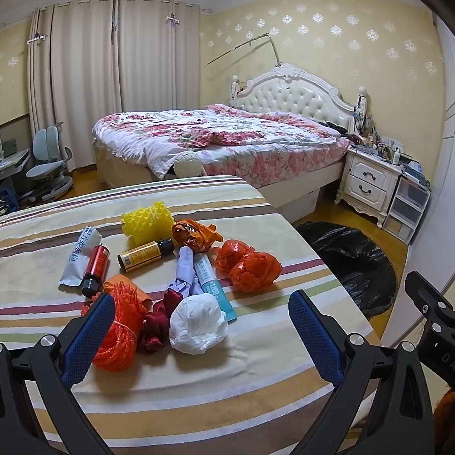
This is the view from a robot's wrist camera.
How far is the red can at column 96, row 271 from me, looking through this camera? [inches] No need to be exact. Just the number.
9

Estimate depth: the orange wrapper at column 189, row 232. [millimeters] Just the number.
255

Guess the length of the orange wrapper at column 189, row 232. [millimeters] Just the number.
52

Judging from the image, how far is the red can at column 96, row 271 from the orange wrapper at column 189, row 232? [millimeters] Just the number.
120

